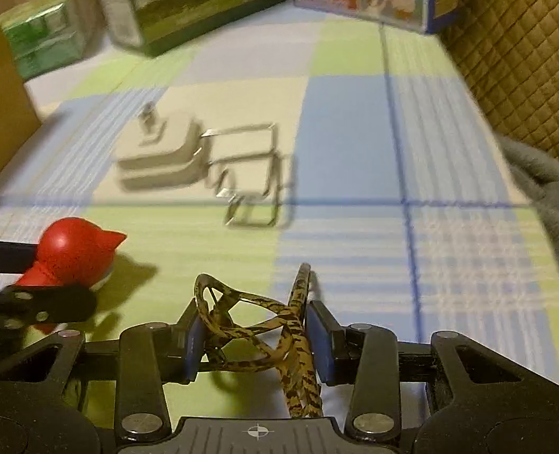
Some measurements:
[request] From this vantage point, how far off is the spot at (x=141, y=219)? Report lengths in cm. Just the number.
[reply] 25.3
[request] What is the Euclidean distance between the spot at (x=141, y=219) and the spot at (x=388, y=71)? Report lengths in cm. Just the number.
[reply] 26.7
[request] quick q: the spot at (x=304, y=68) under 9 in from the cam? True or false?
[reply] False
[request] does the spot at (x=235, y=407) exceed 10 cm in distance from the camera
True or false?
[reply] True
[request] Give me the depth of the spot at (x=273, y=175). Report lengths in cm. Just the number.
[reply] 26.8
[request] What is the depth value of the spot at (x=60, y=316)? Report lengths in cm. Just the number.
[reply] 16.6
